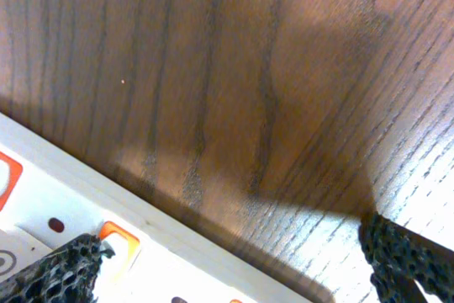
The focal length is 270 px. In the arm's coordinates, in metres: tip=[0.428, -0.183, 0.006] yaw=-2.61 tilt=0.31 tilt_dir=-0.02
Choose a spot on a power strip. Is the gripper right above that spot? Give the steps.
Power strip: pixel (56, 202)
Spot straight below the gripper: (230, 224)
Offset right in the picture ≈ -0.064 m
Offset up in the picture ≈ 0.011 m
Picture right, in the arm's axes = (cos(yaw), sin(yaw)) = (cos(-2.61), sin(-2.61)) = (-0.862, -0.507)
Picture up, in the arm's axes = (-sin(yaw), cos(yaw)) = (0.507, -0.862)
Move = offset right × picture right + offset up × picture up = -0.064 × (-0.862, -0.507) + 0.011 × (0.507, -0.862) = (0.061, 0.023) m
New position = tip + move = (0.428, -0.183) + (0.061, 0.023) = (0.489, -0.160) m
Length of the move = √(0.061² + 0.023²) = 0.065 m
Lined up (within 0.02 m)? 0.065 ≥ 0.02, so no
